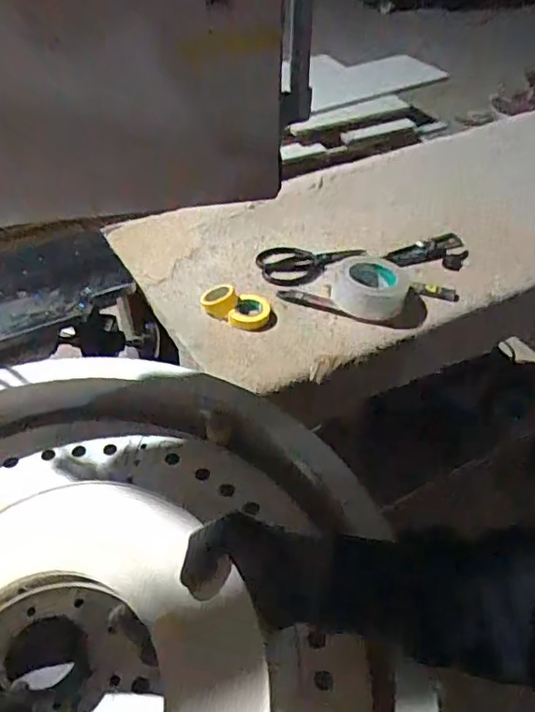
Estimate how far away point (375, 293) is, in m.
0.926
